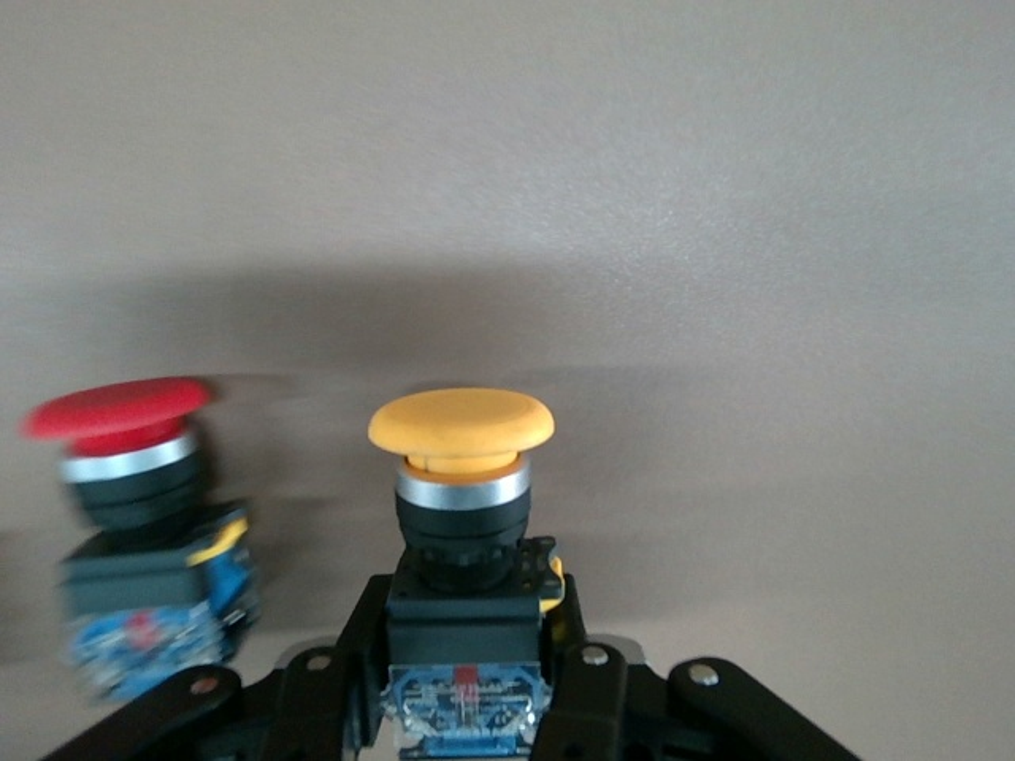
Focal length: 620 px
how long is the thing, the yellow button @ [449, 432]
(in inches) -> 1.6
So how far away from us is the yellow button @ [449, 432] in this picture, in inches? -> 5.1
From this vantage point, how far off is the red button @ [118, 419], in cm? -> 14.8
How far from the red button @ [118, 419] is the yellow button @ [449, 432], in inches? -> 3.3
